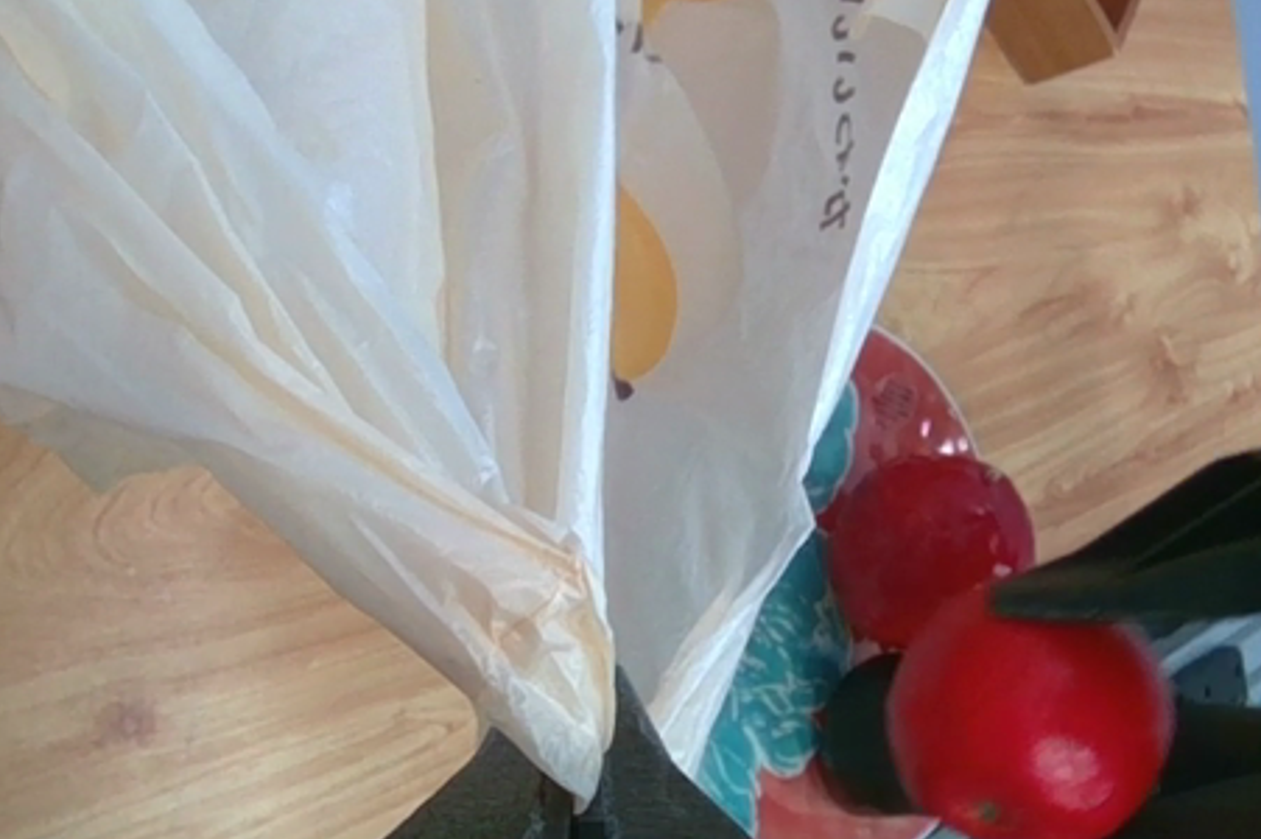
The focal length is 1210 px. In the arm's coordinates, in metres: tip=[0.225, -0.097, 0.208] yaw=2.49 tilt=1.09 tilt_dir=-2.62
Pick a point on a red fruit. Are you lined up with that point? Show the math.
Red fruit: at (1033, 706)
Spot straight below the gripper: (98, 649)
Offset right in the picture: about 0.198 m
Offset up in the picture: about -0.012 m
Picture right, in the arm's axes = (cos(yaw), sin(yaw)) = (cos(2.49), sin(2.49)) = (-0.795, 0.606)
Picture up, in the arm's axes = (-sin(yaw), cos(yaw)) = (-0.606, -0.795)
Move = offset right * picture right + offset up * picture up = 0.198 * (-0.795, 0.606) + (-0.012) * (-0.606, -0.795) = (-0.150, 0.130) m
Goal = tip + move = (0.225, -0.097) + (-0.150, 0.130) = (0.075, 0.033) m
Length of the move = sqrt((-0.150)^2 + 0.130^2) = 0.198 m
Lined up (within 0.02 m)? 0.198 >= 0.02, so no
